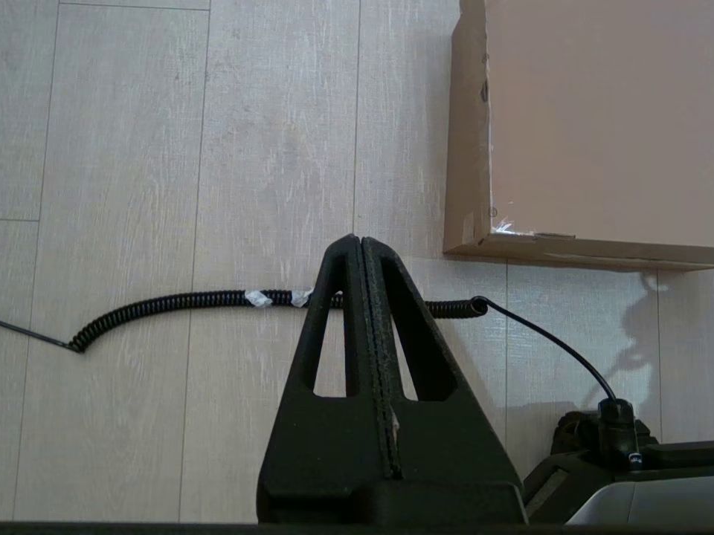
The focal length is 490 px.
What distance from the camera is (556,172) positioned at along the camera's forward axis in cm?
51.2

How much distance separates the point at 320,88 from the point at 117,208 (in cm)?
30.2

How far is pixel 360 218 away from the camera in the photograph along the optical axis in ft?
2.049

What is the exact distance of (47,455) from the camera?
0.543 m

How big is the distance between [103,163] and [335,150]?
29.4cm

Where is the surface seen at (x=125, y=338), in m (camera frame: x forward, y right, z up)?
(0.570, -0.285, -0.087)

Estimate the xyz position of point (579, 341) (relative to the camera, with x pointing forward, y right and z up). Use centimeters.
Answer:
(64.8, 28.7, -9.6)

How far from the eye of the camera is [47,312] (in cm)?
56.0

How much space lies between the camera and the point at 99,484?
1.799ft

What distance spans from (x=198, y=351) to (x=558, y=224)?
1.409 feet

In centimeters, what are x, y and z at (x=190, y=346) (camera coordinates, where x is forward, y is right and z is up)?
(58.0, -20.6, -9.8)

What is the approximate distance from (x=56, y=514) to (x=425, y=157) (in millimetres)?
629

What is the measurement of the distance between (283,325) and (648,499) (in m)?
0.400

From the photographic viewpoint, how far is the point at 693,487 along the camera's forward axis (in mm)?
425

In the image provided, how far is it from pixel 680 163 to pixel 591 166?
9.9 centimetres

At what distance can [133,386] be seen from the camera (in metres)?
0.566

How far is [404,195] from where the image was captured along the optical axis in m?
0.635

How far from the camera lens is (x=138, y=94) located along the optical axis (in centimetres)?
60.0
